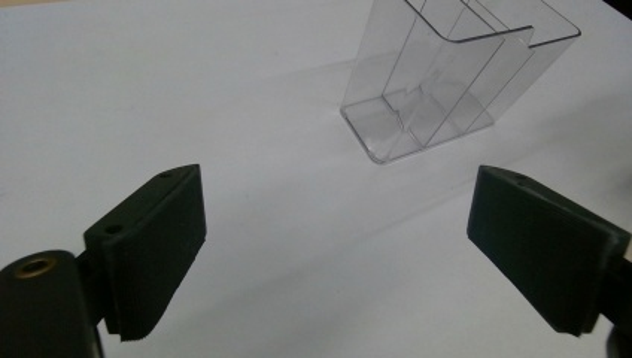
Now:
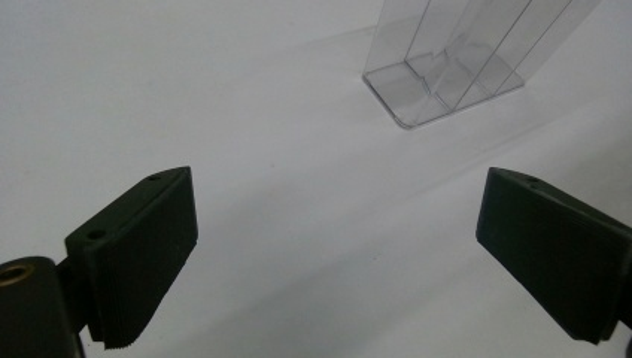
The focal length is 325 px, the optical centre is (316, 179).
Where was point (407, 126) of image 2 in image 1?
[379, 160]
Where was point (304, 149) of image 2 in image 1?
[279, 179]
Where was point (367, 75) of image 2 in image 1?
[345, 108]
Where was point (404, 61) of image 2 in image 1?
[381, 96]
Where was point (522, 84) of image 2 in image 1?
[491, 123]
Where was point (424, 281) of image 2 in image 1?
[388, 316]
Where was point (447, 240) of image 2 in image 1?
[413, 275]
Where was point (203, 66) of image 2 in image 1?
[184, 90]
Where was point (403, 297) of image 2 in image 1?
[366, 332]
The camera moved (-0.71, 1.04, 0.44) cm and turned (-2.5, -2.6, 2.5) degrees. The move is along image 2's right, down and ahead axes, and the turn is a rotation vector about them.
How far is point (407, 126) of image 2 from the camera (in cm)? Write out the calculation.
In image 1: (379, 160)
Lens distortion: small
With the camera's turn undone = (379, 160) rotated by (2.5, 2.6, -2.5) degrees = (393, 142)
Shift in y = 142 - 126 = 16 px
Pixels from centre = 142 - 179 = -37 px
Depth = (focal length * move down - pixels from centre * move ahead) / shift = (325 * 1.04 - (-37) * 0.44) / 16 = (338 - (-16.28)) / 16 = 354.28 / 16 = 22.1 cm
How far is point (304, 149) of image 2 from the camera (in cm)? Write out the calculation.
In image 1: (279, 179)
Lens distortion: small
With the camera's turn undone = (279, 179) rotated by (2.5, 2.6, -2.5) degrees = (294, 166)
Shift in y = 166 - 149 = 17 px
Pixels from centre = 166 - 179 = -13 px
Depth = (focal length * move down - pixels from centre * move ahead) / shift = (325 * 1.04 - (-13) * 0.44) / 17 = (338 - (-5.72)) / 17 = 343.72 / 17 = 20.2 cm
